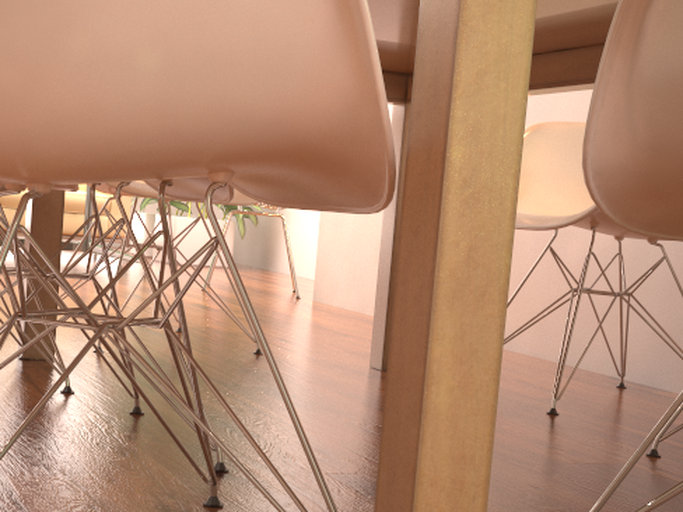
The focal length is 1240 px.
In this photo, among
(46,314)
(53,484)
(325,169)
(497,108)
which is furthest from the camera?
(53,484)

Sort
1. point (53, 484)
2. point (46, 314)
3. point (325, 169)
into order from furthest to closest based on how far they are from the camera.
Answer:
point (53, 484) → point (46, 314) → point (325, 169)

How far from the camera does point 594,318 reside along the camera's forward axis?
3.75 m

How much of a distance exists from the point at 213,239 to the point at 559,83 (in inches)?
60.1

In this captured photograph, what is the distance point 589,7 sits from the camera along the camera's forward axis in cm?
211

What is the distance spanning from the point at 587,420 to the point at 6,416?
1.27m

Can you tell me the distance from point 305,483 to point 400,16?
3.15 feet

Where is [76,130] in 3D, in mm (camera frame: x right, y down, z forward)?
(-237, -112, 1104)

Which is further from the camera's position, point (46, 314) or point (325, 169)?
point (46, 314)

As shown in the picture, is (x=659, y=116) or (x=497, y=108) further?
(x=659, y=116)

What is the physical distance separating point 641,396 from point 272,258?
517cm

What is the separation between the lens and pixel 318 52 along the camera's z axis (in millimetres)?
1122

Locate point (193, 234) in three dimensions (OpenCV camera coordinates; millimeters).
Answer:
(-950, -137, 7926)

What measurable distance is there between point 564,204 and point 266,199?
1.84 metres

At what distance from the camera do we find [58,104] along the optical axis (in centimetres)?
108

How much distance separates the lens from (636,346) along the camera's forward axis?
3555 mm

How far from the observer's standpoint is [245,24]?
43.3 inches

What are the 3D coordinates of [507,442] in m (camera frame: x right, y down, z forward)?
(0.31, 0.36, 2.35)

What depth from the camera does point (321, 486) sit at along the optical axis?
122cm

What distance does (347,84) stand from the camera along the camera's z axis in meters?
1.13

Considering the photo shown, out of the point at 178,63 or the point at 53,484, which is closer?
the point at 178,63

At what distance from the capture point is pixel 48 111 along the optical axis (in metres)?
1.09

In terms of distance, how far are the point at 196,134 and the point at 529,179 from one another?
7.27 feet
